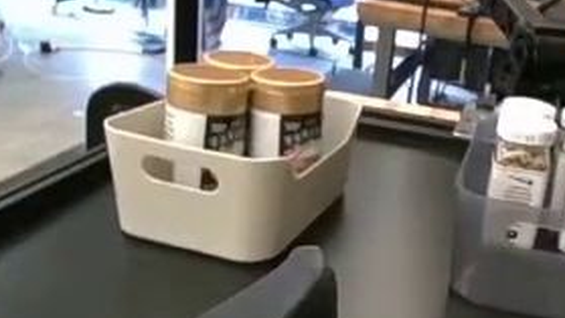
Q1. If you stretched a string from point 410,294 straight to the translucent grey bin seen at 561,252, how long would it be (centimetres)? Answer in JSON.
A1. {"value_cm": 10.7}

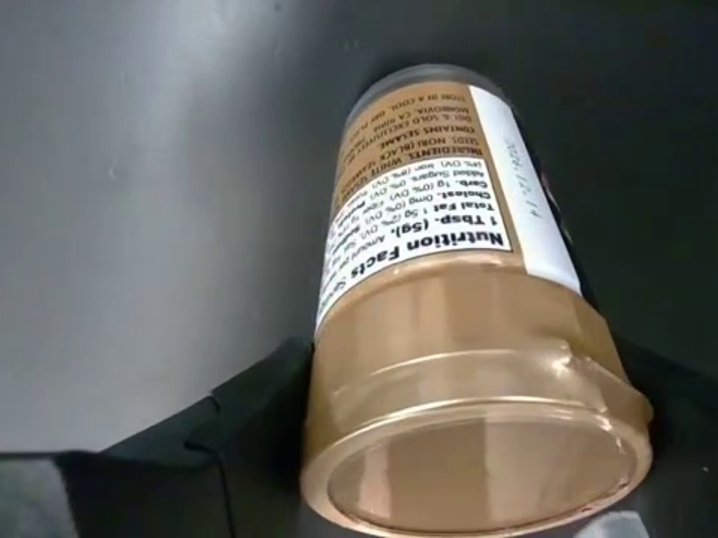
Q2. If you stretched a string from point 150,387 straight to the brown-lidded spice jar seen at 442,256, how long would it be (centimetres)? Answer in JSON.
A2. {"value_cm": 19.0}

